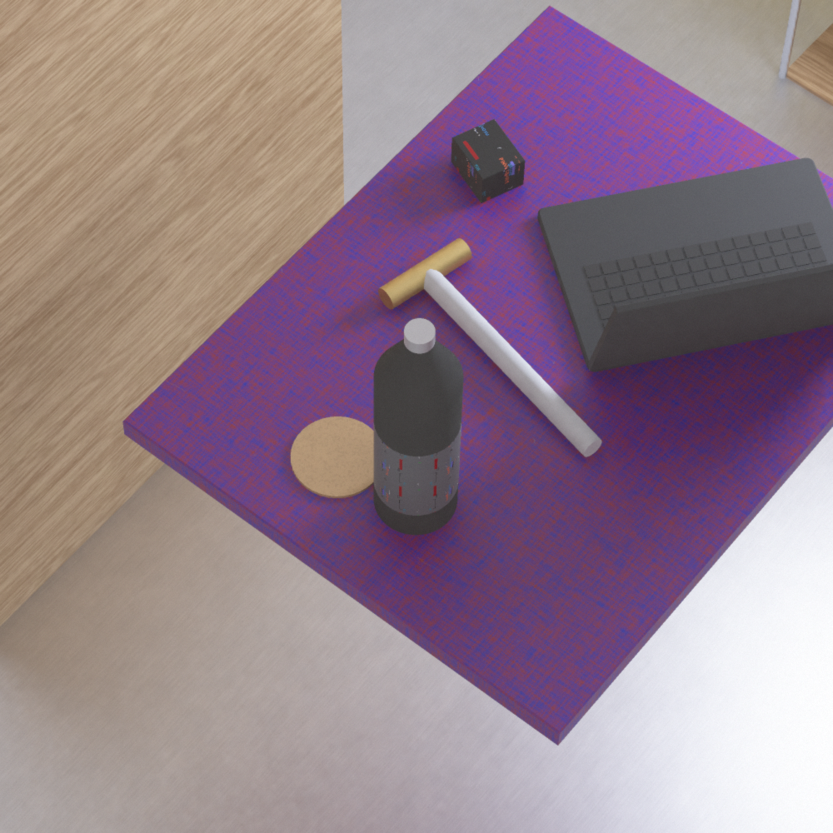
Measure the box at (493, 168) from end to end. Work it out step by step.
True span ≈ 8.1 cm
Endpoints: (466, 131), (509, 190)
Apparent span = √((509 - 466)² + (190 - 131)²) = 73 px
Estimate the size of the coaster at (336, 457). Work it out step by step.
True span ≈ 8.6 cm
Endpoints: (291, 457), (372, 457)
Apparent span = 372 - 291 = 81 px
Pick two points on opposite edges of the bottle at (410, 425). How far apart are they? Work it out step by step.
True span ≈ 8.7 cm
Endpoints: (373, 425), (460, 427)
Apparent span = √((460 - 373)² + (427 - 425)²) = 87 px
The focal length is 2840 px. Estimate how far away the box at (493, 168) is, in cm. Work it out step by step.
Distance from the camera = focal length · true span / apparent span = 2840 · 8.1 / 73 = 315.1 cm
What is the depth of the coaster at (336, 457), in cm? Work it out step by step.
Distance from the camera = focal length · true span / apparent span = 2840 · 8.6 / 81 = 301.5 cm
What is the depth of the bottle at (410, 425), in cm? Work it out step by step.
Distance from the camera = focal length · true span / apparent span = 2840 · 8.7 / 87 = 284.0 cm
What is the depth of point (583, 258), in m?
3.121
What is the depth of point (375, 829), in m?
3.713
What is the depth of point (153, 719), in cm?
379.5
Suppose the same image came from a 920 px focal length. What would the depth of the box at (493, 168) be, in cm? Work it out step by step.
Distance from the camera = focal length · true span / apparent span = 920 · 8.1 / 73 = 102.1 cm
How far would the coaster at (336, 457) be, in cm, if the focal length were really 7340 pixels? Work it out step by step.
Distance from the camera = focal length · true span / apparent span = 7340 · 8.6 / 81 = 779.3 cm
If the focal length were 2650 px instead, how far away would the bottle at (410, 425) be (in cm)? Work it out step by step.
Distance from the camera = focal length · true span / apparent span = 2650 · 8.7 / 87 = 265.0 cm
